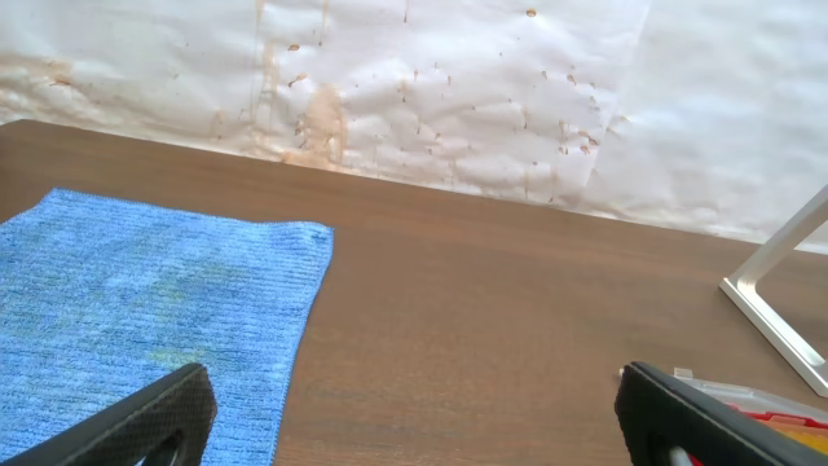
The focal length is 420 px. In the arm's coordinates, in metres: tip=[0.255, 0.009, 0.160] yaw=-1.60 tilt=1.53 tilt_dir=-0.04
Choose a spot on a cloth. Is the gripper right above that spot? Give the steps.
Cloth: pixel (148, 289)
Where the gripper would land: below the picture
Offset right in the picture ≈ -0.196 m
Offset up in the picture ≈ 0.192 m
Picture right, in the arm's axes = (cos(yaw), sin(yaw)) = (cos(-1.60), sin(-1.60)) = (-0.029, -1.000)
Picture up, in the arm's axes = (-sin(yaw), cos(yaw)) = (1.000, -0.029)
Move = offset right × picture right + offset up × picture up = -0.196 × (-0.029, -1.000) + 0.192 × (1.000, -0.029) = (0.198, 0.190) m
Goal = tip + move = (0.255, 0.009) + (0.198, 0.190) = (0.453, 0.199) m
Length of the move = √(0.198² + 0.190²) = 0.274 m
Lined up (within 0.02 m)? 0.274 ≥ 0.02, so no
